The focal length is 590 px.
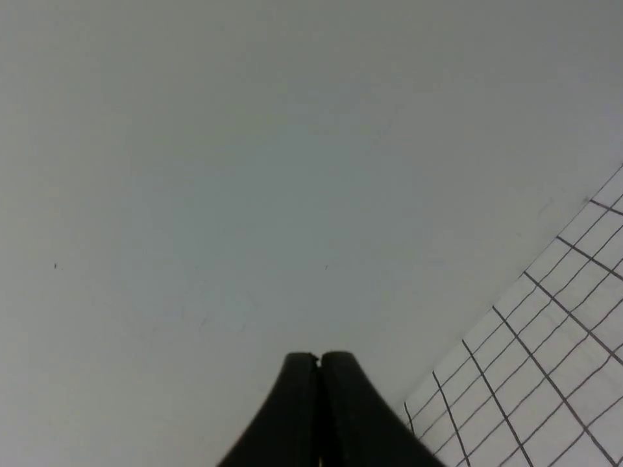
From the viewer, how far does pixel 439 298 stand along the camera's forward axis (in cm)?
62.0

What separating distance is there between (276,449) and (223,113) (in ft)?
1.690

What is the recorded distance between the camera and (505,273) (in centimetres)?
61.2

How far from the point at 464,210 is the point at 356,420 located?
1.737 feet

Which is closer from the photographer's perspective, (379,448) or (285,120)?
(379,448)

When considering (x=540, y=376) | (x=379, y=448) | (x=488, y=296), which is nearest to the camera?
(x=379, y=448)

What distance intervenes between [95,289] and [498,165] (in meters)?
0.432

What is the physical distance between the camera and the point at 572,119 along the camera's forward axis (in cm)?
57.0

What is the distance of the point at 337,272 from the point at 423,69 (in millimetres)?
216

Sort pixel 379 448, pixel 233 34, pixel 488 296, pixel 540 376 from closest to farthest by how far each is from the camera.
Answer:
pixel 379 448 < pixel 540 376 < pixel 233 34 < pixel 488 296

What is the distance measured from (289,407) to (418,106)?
507 mm

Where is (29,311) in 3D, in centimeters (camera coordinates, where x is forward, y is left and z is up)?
(62.9, 30.3, -8.4)

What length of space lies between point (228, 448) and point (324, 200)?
0.312m

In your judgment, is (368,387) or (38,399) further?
(38,399)

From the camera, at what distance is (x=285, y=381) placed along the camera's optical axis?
10.0 centimetres

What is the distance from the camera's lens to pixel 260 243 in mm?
603

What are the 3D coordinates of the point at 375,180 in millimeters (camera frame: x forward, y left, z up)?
(584, -63, 52)

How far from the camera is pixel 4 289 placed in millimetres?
623

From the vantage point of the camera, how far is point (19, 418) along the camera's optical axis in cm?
66.5

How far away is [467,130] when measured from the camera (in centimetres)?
57.1

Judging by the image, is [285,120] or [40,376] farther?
[40,376]

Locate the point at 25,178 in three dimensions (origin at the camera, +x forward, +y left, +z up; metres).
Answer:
(0.589, 0.287, 0.056)

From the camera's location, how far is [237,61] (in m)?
0.554
